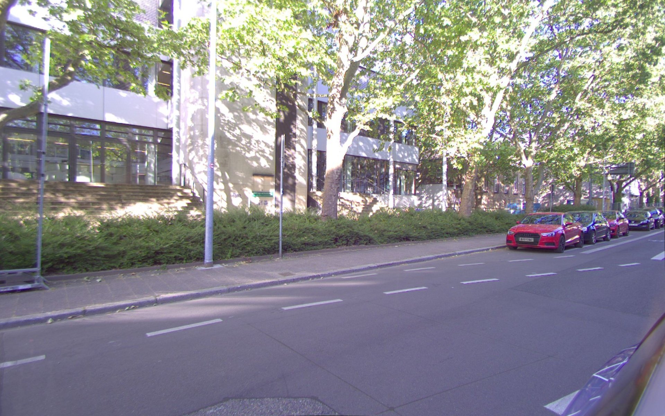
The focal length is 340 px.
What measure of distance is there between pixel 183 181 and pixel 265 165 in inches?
161

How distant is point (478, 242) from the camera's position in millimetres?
14038

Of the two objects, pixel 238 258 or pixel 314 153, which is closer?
pixel 238 258

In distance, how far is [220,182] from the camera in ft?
54.6

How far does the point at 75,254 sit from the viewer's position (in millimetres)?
6604

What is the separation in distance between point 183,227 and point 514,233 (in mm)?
11346

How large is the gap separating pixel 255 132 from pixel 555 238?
545 inches

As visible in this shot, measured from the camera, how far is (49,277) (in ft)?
20.5

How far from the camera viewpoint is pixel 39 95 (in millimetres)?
6938

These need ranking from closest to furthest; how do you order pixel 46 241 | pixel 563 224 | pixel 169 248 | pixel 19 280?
pixel 19 280 < pixel 46 241 < pixel 169 248 < pixel 563 224

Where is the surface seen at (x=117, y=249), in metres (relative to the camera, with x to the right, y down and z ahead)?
(-4.43, 0.92, 7.24)

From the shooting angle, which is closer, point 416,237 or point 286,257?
point 286,257

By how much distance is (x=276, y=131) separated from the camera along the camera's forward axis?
18632 mm

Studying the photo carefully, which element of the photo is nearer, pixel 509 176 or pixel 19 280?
pixel 19 280

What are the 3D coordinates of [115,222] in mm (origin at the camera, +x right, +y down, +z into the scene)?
(-4997, 413, 8080)

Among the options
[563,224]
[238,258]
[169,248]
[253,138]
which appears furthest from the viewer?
[253,138]

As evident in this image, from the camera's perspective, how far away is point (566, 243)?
482 inches

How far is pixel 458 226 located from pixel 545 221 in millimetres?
3537

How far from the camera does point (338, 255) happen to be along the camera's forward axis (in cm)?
979

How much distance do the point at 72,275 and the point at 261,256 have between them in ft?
13.1

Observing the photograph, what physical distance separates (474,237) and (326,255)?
8998mm

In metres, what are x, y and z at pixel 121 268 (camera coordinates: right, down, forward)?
(-4.24, 1.26, 7.06)

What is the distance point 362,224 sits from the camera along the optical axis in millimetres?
13514
